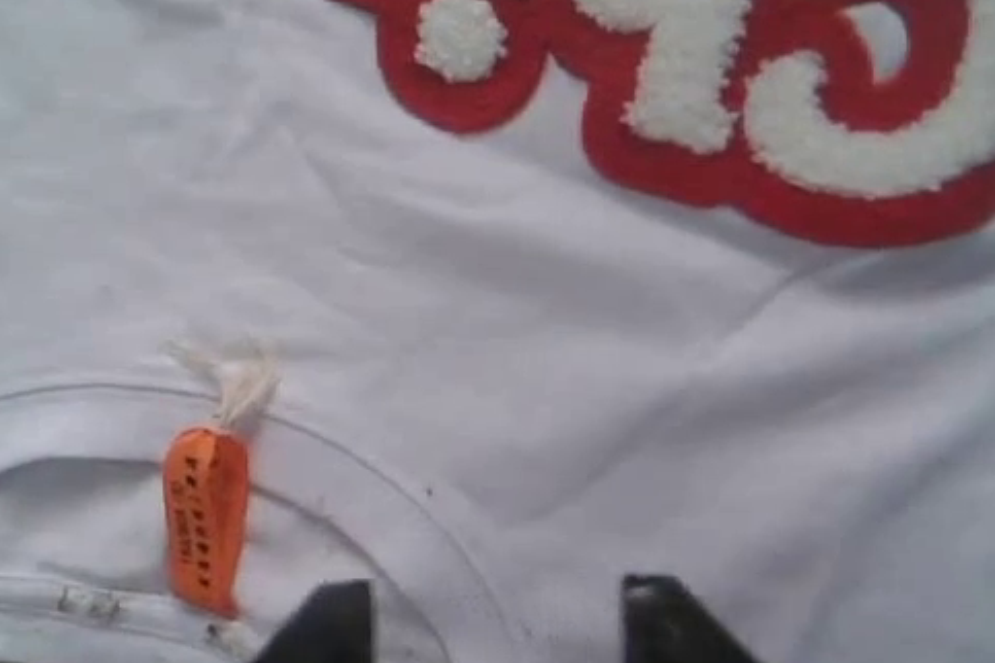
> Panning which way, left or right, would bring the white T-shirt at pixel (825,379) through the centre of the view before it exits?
right
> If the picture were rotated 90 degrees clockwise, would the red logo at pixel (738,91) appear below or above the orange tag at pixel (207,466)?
below
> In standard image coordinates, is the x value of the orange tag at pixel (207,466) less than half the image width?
yes
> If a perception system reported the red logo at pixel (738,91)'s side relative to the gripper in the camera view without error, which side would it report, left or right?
right
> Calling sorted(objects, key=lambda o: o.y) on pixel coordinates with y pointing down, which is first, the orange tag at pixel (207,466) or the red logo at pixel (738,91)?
the red logo
